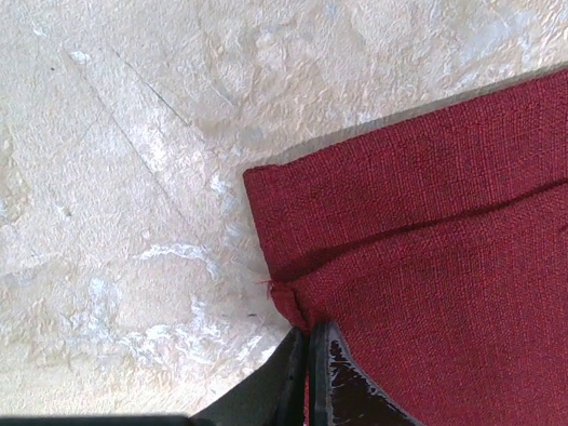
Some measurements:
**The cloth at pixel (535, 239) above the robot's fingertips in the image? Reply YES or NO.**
YES

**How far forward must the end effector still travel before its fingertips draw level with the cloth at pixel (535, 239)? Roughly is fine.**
~2 centimeters

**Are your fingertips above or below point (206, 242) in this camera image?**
below

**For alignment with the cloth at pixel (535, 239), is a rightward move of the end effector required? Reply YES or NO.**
YES

